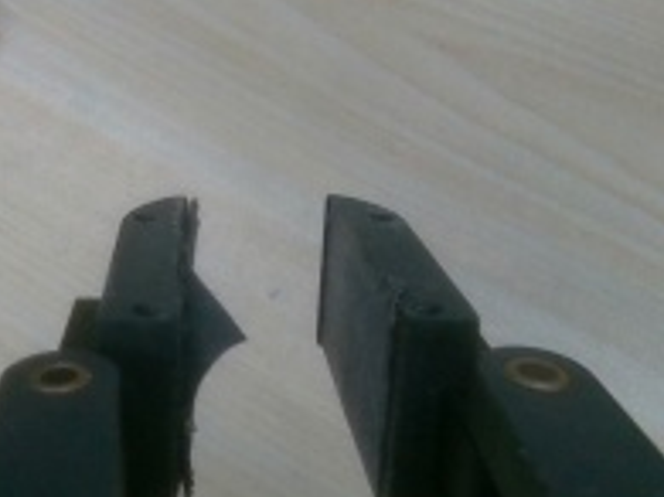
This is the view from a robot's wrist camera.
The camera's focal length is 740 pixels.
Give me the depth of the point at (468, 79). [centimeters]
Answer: 19.0 cm
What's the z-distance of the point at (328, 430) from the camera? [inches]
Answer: 6.4 in
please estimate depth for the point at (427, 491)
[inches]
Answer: 3.3 in
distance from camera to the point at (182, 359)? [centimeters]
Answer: 7.7 cm
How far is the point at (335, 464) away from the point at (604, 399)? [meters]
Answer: 0.095 m
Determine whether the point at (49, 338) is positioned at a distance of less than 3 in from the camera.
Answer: no
